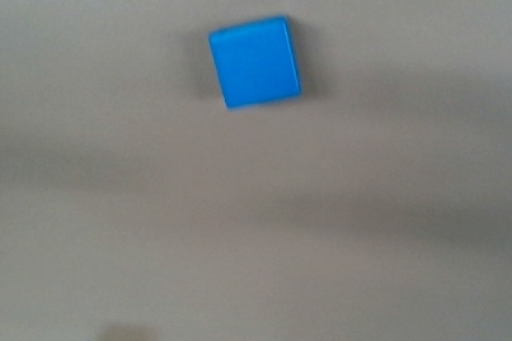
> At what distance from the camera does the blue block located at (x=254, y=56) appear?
Its depth is about 0.309 m.
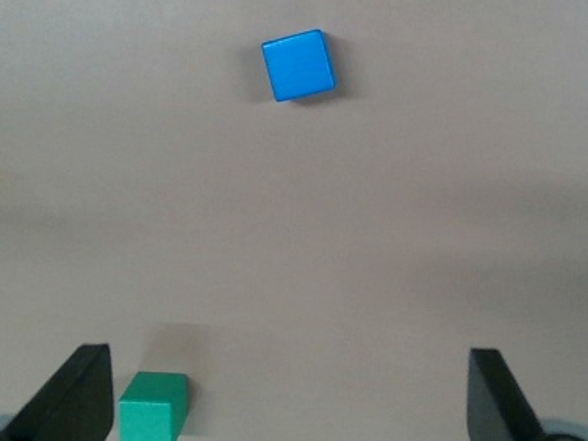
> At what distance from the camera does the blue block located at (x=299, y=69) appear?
Its depth is about 0.489 m.
